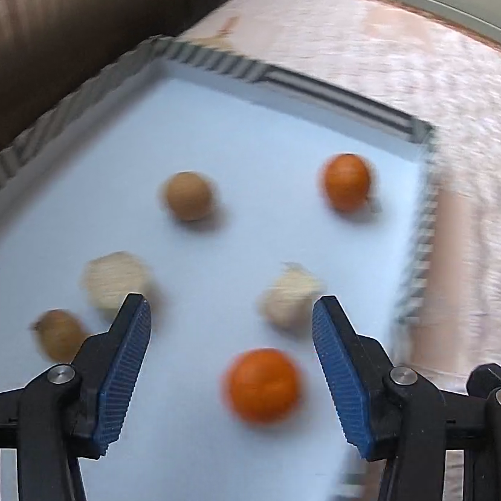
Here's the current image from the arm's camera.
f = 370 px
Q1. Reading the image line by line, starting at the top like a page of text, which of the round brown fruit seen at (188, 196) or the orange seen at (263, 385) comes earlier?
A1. The round brown fruit

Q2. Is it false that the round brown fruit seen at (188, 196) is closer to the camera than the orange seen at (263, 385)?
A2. Yes

